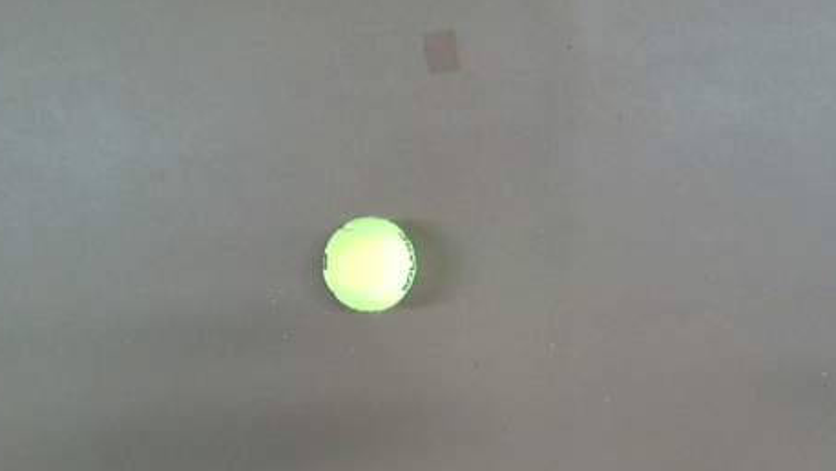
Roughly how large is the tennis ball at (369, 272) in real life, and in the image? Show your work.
Real size ≈ 6.8 cm
Edges: (369, 218), (369, 311)
Size in pixels = 311 - 218 = 93 px
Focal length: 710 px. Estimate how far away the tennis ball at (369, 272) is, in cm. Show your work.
Distance = focal length * real size / size in pixels = 710 * 6.8 / 93 = 51.9 cm
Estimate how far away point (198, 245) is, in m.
0.553
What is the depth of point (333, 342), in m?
0.565
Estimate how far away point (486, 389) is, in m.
0.570
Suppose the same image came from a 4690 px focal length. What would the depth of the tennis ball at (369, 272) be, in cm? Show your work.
Distance = focal length * real size / size in pixels = 4690 * 6.8 / 93 = 342.9 cm
